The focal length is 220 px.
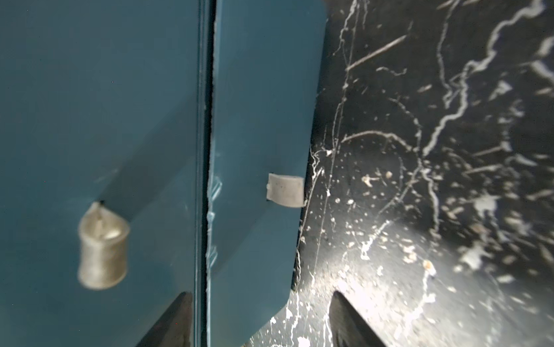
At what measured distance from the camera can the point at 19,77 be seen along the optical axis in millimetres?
47

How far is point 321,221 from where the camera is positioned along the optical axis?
145 millimetres

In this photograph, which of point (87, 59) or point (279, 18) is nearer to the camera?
point (87, 59)

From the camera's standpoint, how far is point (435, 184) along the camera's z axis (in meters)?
0.106

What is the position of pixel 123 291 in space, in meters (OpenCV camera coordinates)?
(-0.054, 0.039, 0.074)

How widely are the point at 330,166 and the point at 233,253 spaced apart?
0.073 metres

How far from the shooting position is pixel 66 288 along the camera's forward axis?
0.196 feet

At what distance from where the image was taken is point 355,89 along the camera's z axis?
12.3 centimetres

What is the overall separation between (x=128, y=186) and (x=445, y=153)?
0.126m

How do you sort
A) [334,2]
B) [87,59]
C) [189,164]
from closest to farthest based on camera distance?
[87,59], [189,164], [334,2]

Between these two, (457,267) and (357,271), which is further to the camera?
(357,271)

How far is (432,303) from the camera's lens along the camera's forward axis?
111 millimetres

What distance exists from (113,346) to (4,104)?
0.078 metres

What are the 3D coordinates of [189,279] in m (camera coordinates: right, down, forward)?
(-0.040, 0.045, 0.098)

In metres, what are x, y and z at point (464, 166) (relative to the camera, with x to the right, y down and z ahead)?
(0.078, -0.003, 0.099)

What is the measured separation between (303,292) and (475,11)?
164 millimetres

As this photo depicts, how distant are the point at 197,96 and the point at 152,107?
0.017 metres

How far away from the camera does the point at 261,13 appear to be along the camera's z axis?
0.090m

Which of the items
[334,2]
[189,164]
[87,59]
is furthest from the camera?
[334,2]

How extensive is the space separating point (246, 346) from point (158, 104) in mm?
227

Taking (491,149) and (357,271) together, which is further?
(357,271)

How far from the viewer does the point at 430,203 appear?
0.353 feet

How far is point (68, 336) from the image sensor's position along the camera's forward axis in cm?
6.2
